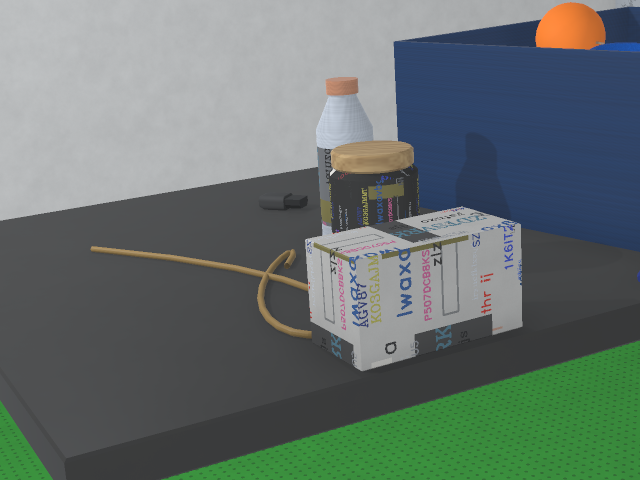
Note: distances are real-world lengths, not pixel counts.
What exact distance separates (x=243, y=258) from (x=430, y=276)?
0.990 ft

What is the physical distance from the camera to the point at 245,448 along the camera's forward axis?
26.89 inches

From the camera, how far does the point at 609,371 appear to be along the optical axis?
2.543m

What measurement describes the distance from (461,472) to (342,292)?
1.471 metres

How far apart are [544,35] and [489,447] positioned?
1.220 m

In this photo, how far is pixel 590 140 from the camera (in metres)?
0.961

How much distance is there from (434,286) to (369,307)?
52mm

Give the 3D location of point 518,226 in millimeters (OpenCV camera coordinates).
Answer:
(138, -9, 766)

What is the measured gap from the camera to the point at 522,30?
123.9cm

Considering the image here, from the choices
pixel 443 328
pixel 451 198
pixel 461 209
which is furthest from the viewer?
pixel 451 198

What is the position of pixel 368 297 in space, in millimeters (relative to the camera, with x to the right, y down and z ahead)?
(32, 37, 716)

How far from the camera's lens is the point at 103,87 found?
3.421m

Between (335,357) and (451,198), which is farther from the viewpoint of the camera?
(451,198)

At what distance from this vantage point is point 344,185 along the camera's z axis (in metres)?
0.898

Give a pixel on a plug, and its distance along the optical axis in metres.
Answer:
[282, 201], 1.161 metres

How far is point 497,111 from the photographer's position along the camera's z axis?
3.399ft

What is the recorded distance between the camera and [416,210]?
916mm

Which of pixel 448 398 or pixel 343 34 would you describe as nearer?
pixel 448 398
